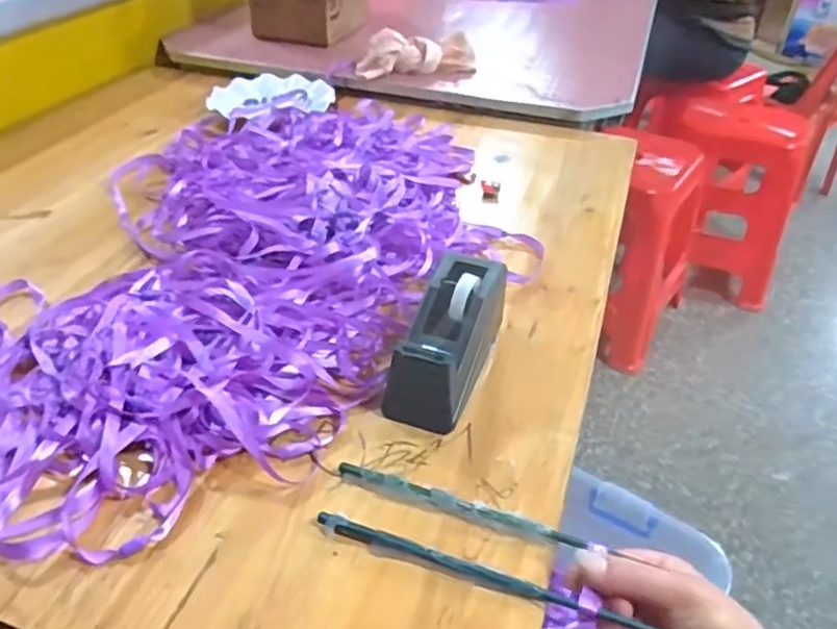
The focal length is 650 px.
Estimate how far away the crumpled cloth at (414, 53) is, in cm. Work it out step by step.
Endpoints: (356, 64), (475, 56)
Real size ≈ 19.5 cm
Apparent size = √((475 - 356)² + (64 - 56)²) = 119 px
Distance from the camera = focal length · real size / apparent size = 650 · 19.5 / 119 = 106.5 cm
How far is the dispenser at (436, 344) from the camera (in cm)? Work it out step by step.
Endpoints: (485, 258), (408, 425)
Real size ≈ 15.0 cm
Apparent size = √((485 - 408)² + (425 - 258)²) = 184 px
Distance from the camera = focal length · real size / apparent size = 650 · 15.0 / 184 = 53.0 cm
